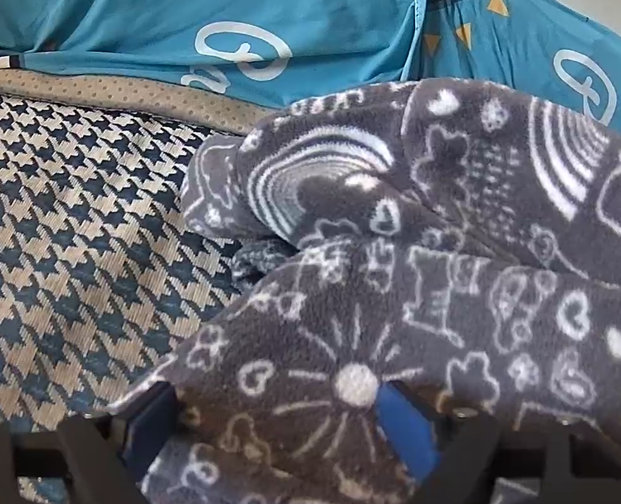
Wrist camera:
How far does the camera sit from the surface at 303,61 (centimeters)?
Depth: 35.0cm.
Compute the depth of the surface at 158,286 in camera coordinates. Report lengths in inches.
Approximately 9.6in.
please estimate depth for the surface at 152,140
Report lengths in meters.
About 0.316m from the camera.
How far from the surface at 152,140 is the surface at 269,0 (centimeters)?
~14.0cm
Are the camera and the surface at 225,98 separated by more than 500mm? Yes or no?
No
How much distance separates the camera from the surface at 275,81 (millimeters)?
Its depth is about 356mm.
